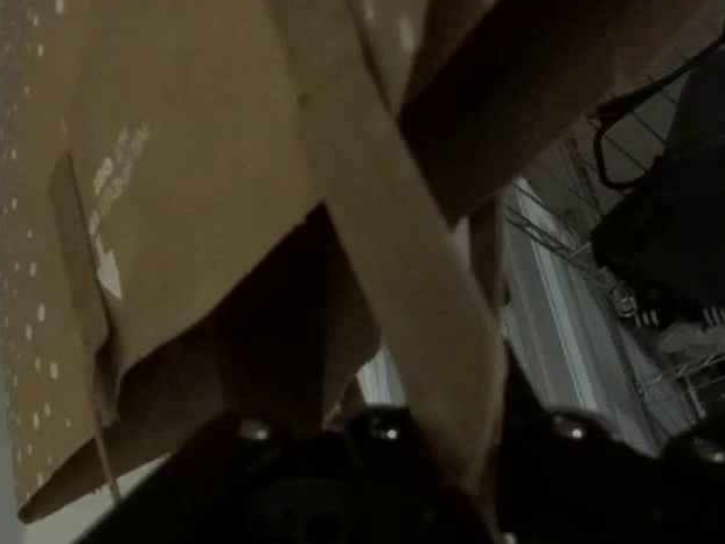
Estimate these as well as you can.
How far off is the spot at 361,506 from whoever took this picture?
0.110 metres

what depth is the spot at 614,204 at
0.897 metres

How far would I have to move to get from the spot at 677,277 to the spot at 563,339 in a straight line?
1.265 metres

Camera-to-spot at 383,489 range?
0.111 metres

